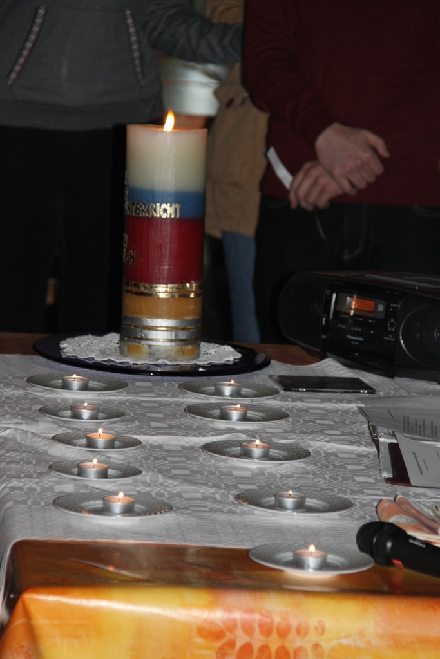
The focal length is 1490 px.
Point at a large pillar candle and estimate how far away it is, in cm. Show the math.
Position in the image: (162, 242)
Opposite edges: (160, 358), (166, 123)
Apparent size = √((166 − 160)² + (358 − 123)²) = 235 px
Real size ≈ 33.7 cm
Depth = focal length × real size / apparent size = 1490 × 33.7 / 235 = 213.7 cm
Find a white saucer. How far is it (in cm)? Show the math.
Position in the image: (329, 569)
Opposite edges: (248, 554), (373, 565)
Apparent size = √((373 − 248)² + (565 − 554)²) = 125 px
Real size ≈ 12.3 cm
Depth = focal length × real size / apparent size = 1490 × 12.3 / 125 = 146.6 cm
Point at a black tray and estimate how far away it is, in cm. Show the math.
Position in the image: (160, 369)
Opposite edges: (35, 350), (265, 365)
Apparent size = √((265 − 35)² + (365 − 350)²) = 230 px
Real size ≈ 33.0 cm
Depth = focal length × real size / apparent size = 1490 × 33.0 / 230 = 213.8 cm
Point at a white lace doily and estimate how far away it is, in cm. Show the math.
Position in the image: (113, 354)
Opposite edges: (59, 346), (240, 356)
Apparent size = √((240 − 59)² + (356 − 346)²) = 181 px
Real size ≈ 27.0 cm
Depth = focal length × real size / apparent size = 1490 × 27.0 / 181 = 222.3 cm
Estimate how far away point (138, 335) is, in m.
2.149
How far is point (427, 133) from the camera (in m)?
3.205
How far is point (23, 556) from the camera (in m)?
1.446
